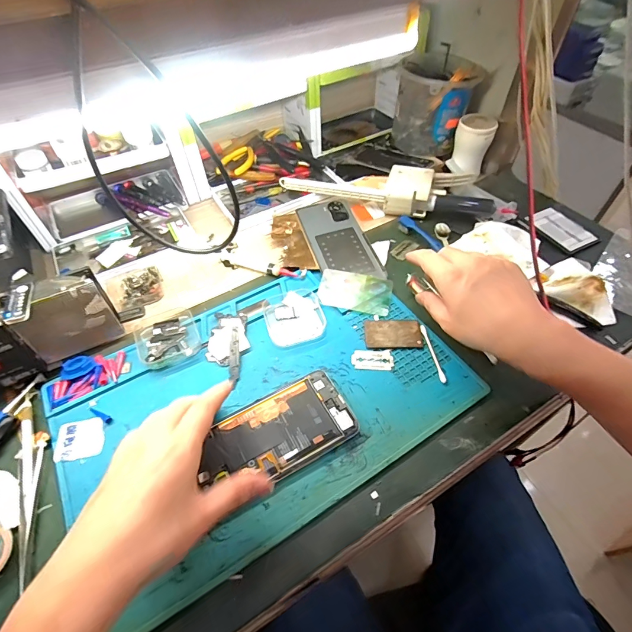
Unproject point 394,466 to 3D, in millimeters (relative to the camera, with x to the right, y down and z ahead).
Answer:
(69, 132, 328)

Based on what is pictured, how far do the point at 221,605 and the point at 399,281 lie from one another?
14.26 inches

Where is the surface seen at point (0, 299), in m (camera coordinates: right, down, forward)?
(-0.288, -0.015, 0.342)

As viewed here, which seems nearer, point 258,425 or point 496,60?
point 258,425

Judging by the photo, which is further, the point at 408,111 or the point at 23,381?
the point at 408,111

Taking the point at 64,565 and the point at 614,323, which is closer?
the point at 64,565

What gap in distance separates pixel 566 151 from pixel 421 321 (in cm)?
114.0

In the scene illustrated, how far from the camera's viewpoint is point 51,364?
1.278ft

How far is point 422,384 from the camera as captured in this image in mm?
376

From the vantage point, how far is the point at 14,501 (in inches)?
12.19

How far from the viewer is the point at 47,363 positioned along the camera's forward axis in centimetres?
38.6

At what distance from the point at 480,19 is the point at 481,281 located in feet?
1.566

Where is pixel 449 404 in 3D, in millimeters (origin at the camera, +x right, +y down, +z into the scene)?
(129, 85, 360)

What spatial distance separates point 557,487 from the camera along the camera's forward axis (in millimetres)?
983

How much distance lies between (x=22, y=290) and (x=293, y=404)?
0.270 m

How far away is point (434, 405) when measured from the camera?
0.360m

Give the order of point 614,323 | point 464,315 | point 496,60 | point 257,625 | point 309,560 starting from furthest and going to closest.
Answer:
point 496,60
point 614,323
point 257,625
point 464,315
point 309,560

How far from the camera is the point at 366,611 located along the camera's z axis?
1.561ft

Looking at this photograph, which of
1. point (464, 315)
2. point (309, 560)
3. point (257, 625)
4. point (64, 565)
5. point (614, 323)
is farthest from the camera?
point (614, 323)

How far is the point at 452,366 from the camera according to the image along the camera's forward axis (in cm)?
38.6

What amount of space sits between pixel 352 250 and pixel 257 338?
0.572 ft

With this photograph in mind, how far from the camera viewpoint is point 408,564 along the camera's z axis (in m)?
0.847

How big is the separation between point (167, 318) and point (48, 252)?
222 millimetres
